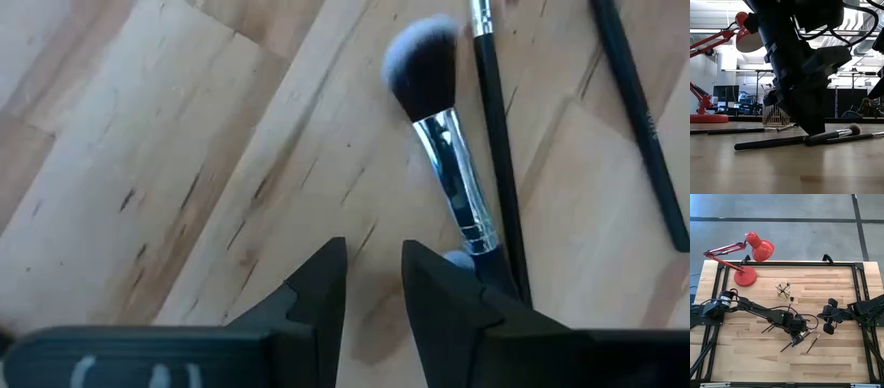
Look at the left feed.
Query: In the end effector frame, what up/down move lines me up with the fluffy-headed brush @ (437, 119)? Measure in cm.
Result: up by 4.3
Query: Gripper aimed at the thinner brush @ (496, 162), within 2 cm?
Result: no
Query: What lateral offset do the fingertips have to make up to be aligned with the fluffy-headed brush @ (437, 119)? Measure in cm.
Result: right by 1.4
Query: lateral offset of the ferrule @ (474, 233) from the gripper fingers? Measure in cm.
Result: right by 2.6
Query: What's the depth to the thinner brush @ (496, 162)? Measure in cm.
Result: 10.0
